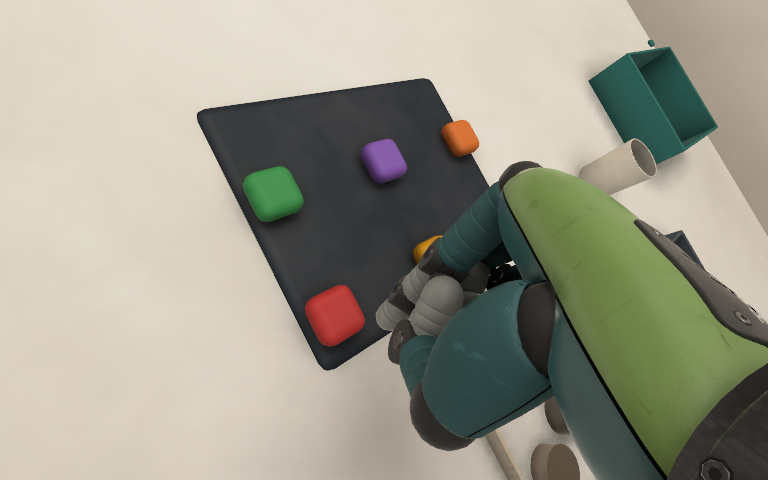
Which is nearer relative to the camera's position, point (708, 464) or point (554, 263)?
point (708, 464)

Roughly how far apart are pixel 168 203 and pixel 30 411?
109 mm

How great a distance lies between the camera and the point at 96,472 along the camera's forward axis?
172 mm

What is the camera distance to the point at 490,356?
9.6 cm

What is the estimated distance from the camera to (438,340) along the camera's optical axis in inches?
4.47

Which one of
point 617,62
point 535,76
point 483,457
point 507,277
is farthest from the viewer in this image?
point 617,62

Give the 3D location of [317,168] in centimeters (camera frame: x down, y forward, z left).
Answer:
(-4.8, 27.6, 4.4)

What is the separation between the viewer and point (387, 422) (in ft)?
0.807

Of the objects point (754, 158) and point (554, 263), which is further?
point (754, 158)

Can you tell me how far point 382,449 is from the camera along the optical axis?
0.784ft

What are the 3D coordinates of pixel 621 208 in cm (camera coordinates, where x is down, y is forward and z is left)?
(-0.8, 11.1, -6.4)

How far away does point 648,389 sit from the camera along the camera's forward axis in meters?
0.067

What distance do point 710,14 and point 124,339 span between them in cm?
106.5

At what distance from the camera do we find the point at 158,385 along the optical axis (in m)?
0.194

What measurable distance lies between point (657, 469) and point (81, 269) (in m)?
0.225

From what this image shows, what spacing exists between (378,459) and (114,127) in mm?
234

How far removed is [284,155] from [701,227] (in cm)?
60.9

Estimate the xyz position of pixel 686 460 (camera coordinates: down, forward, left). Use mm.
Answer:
(32, 59, -43)

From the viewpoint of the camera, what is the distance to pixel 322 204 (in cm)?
26.9

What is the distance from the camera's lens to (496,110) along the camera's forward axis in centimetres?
41.8

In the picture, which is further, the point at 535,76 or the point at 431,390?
the point at 535,76

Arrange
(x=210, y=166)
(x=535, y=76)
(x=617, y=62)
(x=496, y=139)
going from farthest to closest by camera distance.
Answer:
(x=617, y=62), (x=535, y=76), (x=496, y=139), (x=210, y=166)

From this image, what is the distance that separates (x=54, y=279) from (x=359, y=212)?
6.57 inches
